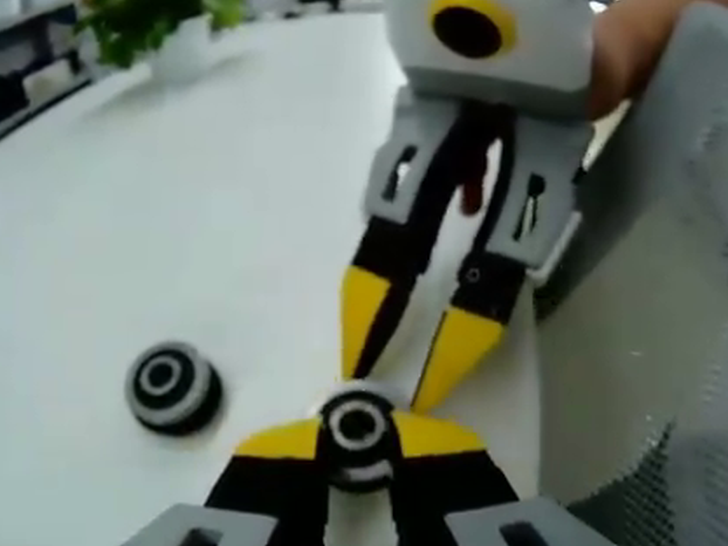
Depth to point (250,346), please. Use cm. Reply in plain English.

That's 17.5 cm.

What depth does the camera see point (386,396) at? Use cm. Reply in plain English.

Depth: 13.6 cm.

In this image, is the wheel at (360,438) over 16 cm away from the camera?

No.

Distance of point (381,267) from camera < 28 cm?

Yes.

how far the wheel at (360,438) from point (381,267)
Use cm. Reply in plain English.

~6.6 cm

